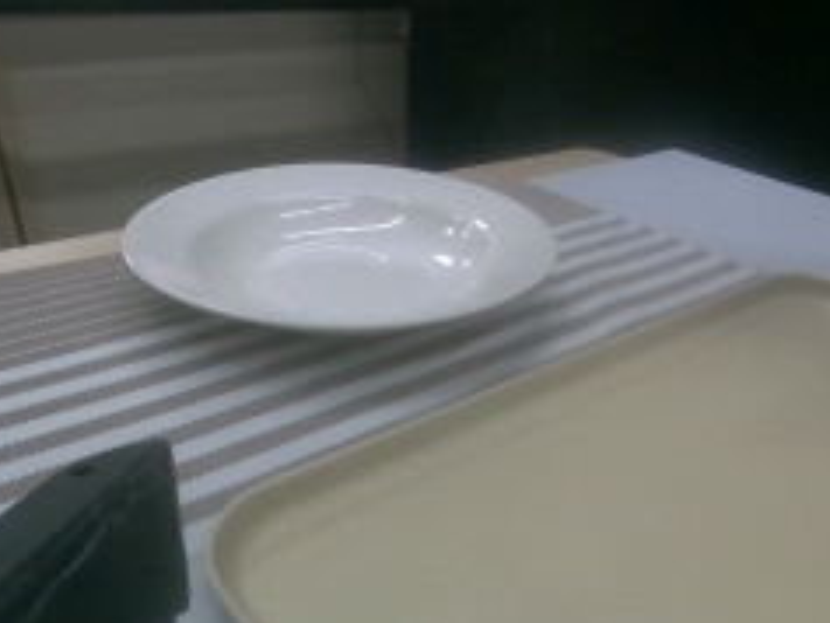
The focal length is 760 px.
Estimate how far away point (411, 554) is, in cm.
24.0
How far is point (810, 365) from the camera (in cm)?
36.2
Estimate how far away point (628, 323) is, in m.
0.39
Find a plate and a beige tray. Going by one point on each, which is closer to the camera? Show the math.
Plate: pixel (351, 250), depth ≈ 42.9 cm
Beige tray: pixel (558, 593), depth ≈ 23.0 cm
Depths: 23.0 < 42.9
Closer: beige tray
